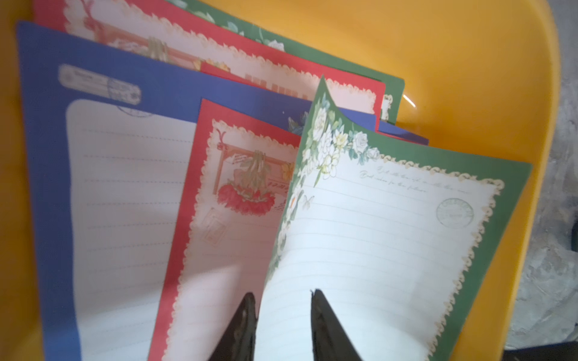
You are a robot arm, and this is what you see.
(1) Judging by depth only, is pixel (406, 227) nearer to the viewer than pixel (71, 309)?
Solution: No.
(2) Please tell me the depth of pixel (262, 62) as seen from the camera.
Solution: 10.7 centimeters.
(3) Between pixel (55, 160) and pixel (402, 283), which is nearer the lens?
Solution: Pixel (55, 160).
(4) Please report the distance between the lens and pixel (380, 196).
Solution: 13.2 centimeters.
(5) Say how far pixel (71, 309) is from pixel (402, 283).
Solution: 18.2 centimeters.
